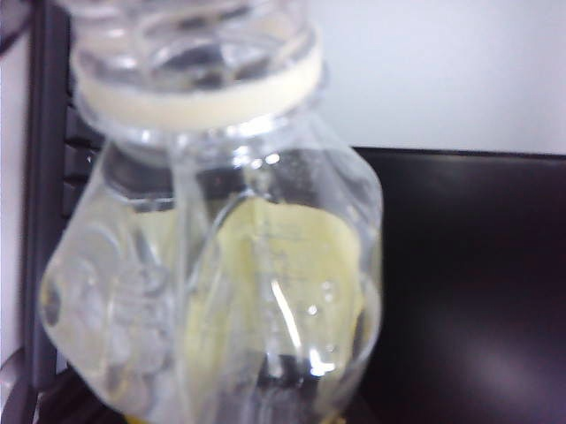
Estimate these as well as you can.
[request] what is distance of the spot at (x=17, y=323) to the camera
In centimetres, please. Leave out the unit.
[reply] 20.3
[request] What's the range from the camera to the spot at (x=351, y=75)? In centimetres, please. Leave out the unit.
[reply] 32.7
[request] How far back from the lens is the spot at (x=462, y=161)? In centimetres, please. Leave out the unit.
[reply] 21.3
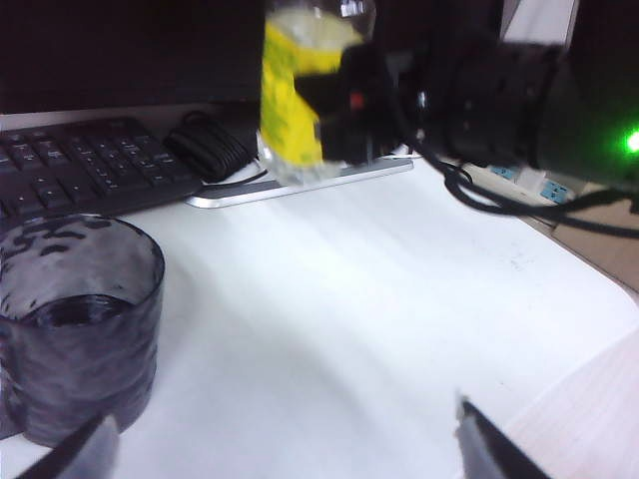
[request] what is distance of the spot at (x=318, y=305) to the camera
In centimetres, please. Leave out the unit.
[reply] 35.6
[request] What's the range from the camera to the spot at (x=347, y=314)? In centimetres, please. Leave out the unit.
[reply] 35.7
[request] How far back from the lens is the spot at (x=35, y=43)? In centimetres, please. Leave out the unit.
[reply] 30.4
